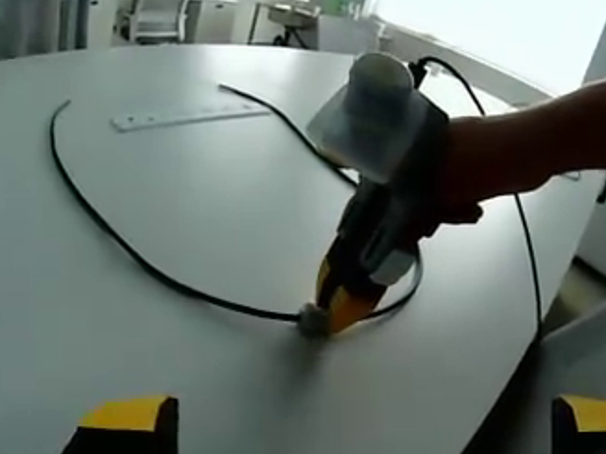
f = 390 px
What is the range offset of the surface at 76,176 behind the surface at 590,143? In millimeters, please. A rough figure will do.
Answer:
Around 211mm.
Is the surface at 180,178 further back in the scene than the surface at 278,418? (Y/N)
Answer:
Y.
Identify the one closer to the camera: the surface at 170,189 or the surface at 84,39.
Answer:
The surface at 170,189.
How far do you reckon the surface at 180,178 is from the surface at 590,143? In millimeters, please. A rough figure will do.
Answer:
Around 422mm.
Depth of the surface at 562,54 from the viewer? In millimeters, please. A rough figure will do.
Answer:
Around 1847mm.
